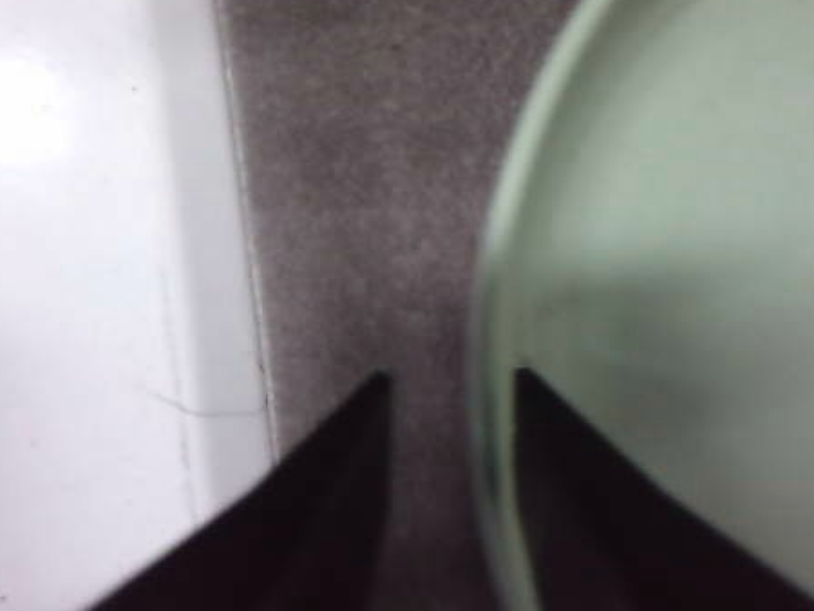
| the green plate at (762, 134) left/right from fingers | Right 7 centimeters |
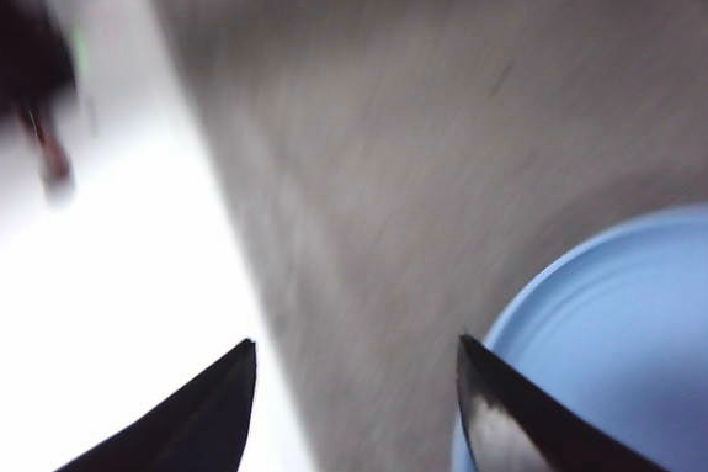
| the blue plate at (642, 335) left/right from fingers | Right 11 centimeters |
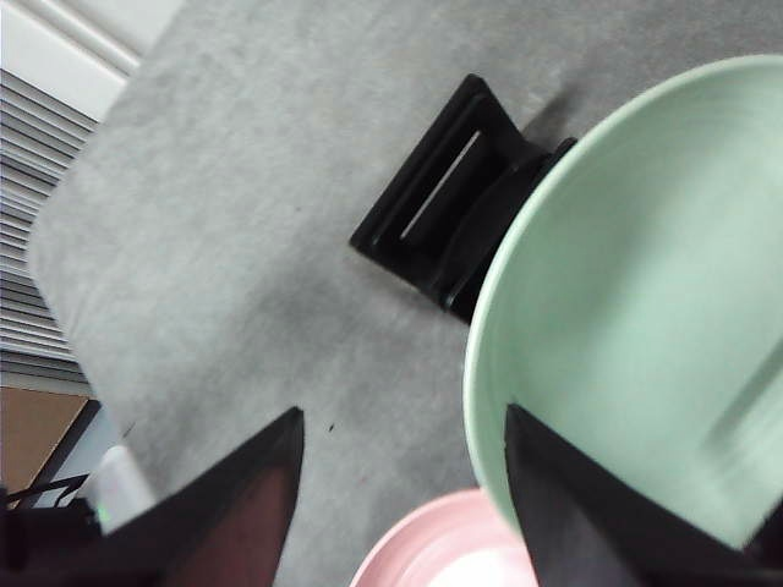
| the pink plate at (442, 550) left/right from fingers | Right 2 centimeters |
